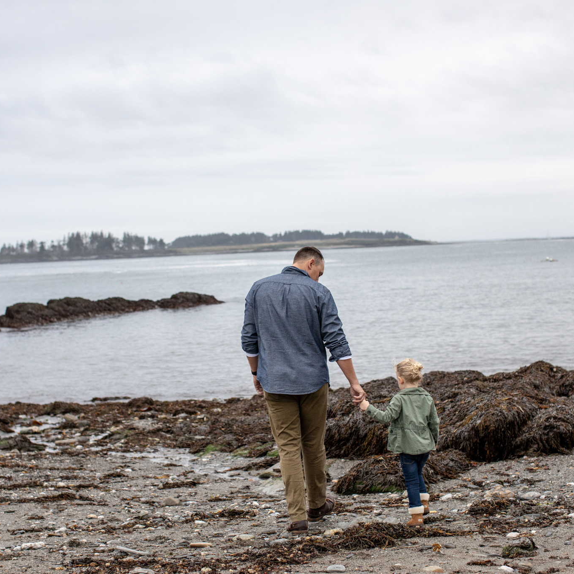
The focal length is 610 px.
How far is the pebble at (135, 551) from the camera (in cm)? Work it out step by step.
Edge pixels: (114, 547), (150, 555)
Actual span ≈ 31.8 cm
Span in pixels = √((150 - 114)² + (555 - 547)²) = 37 px
Depth = focal length · actual span / span in pixels = 610 · 31.8 / 37 = 524.3 cm
